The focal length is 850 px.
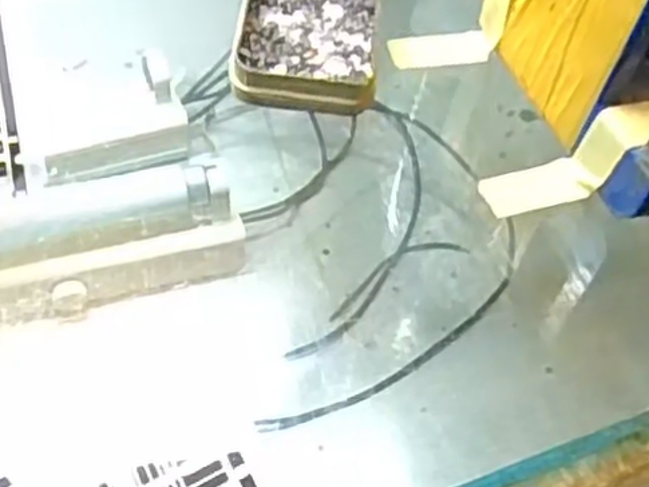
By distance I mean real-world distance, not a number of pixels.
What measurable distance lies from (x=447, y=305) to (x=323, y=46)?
196mm

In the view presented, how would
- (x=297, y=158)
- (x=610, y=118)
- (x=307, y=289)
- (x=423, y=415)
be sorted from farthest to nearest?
(x=297, y=158) > (x=307, y=289) > (x=423, y=415) > (x=610, y=118)

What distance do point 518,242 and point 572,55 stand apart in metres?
0.208

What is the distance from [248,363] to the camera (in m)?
0.472

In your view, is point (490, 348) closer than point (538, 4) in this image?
No

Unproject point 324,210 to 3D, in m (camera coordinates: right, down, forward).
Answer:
(0.000, -0.021, 0.556)

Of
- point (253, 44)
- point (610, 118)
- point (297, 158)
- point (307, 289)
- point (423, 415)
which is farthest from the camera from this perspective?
point (297, 158)

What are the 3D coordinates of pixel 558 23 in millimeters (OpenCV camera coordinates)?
(93, -88, 351)

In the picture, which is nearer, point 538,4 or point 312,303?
point 538,4

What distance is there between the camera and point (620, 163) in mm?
332

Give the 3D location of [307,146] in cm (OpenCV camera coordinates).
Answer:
(-1.2, -6.6, 58.6)

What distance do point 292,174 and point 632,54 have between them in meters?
0.286

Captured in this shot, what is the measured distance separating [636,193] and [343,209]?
0.837 ft

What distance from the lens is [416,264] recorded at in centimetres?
53.4

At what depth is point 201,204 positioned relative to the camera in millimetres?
474

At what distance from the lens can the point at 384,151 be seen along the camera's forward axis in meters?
0.593

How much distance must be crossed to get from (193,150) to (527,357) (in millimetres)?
253

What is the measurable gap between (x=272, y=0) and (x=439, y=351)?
8.57 inches

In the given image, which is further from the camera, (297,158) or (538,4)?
(297,158)

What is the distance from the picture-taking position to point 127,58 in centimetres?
62.5

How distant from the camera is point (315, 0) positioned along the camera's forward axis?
40.5 centimetres

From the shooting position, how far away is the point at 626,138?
1.081ft

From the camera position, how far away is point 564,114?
0.359 m
